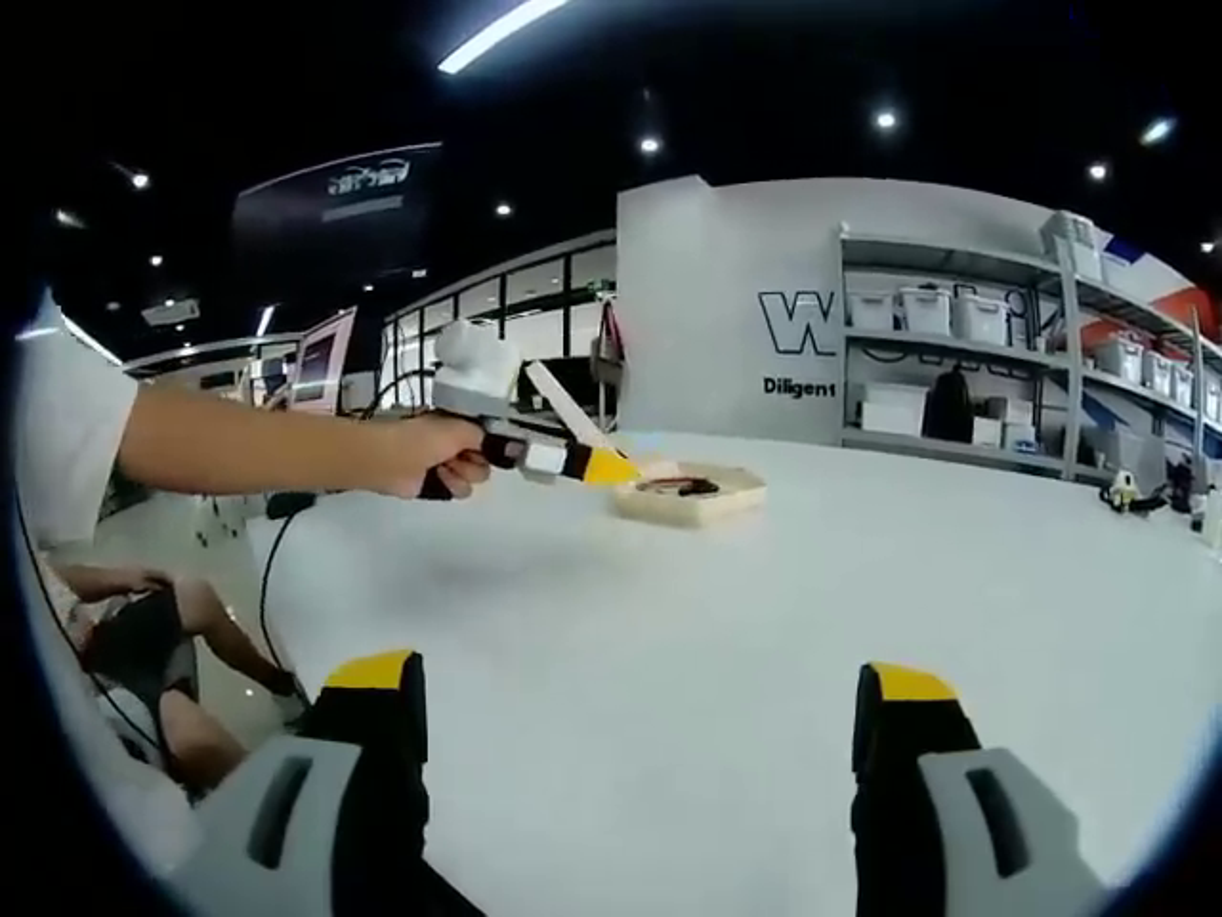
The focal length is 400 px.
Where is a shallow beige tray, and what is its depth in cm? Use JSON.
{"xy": [697, 507], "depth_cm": 43.4}
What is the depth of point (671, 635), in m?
0.252
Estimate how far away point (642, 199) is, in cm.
255.3
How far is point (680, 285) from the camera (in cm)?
261.5
